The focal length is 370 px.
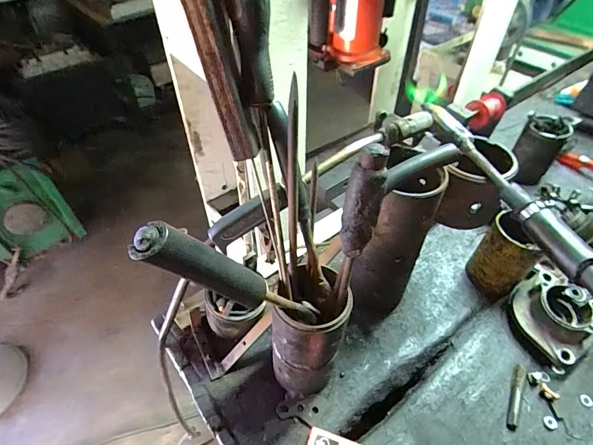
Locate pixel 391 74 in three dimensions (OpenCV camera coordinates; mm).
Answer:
(317, -491, 1241)

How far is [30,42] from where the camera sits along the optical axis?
6.646ft

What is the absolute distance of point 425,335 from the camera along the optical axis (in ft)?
1.725

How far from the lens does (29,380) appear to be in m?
1.328

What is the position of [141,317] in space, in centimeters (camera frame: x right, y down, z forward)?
(-64.6, 39.8, 150.2)

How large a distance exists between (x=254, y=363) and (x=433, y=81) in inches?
51.06

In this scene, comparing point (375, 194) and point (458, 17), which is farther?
point (458, 17)

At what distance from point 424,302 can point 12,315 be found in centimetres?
170.9

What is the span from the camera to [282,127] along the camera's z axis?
315mm

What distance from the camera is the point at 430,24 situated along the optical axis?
6.138ft

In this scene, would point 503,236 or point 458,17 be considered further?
point 458,17

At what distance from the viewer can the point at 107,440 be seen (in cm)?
118.3

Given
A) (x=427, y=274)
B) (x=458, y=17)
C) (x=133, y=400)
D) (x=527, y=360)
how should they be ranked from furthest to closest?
(x=458, y=17) > (x=133, y=400) > (x=427, y=274) > (x=527, y=360)

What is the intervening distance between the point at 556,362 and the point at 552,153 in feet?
1.412

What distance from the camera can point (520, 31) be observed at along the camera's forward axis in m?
1.077

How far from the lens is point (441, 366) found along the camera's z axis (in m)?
0.499

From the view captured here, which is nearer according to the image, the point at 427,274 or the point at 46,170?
the point at 427,274

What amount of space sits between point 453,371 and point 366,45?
0.654 meters

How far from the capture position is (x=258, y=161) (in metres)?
0.426

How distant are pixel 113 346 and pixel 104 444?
35.4 centimetres

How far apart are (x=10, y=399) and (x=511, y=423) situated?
1580 mm

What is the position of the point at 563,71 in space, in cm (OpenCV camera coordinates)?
(73.0, -41.4, 102.8)

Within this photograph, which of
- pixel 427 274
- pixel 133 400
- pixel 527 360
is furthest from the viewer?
pixel 133 400
